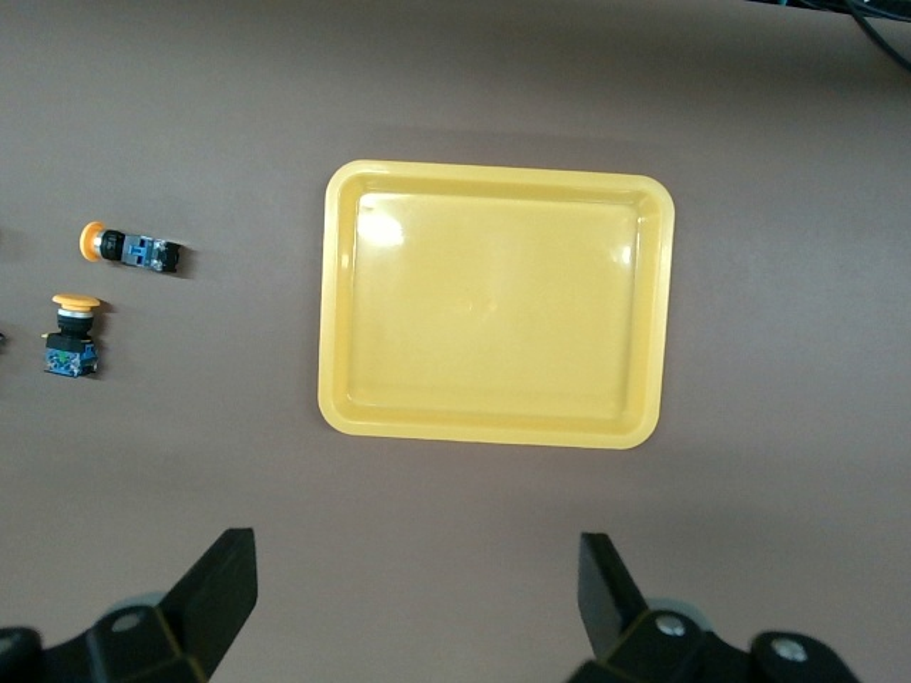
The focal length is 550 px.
* **forward reach from the fingertips to the tray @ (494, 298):** 15.7 inches
* **gripper lateral delta to the tray:** right 2.0 inches
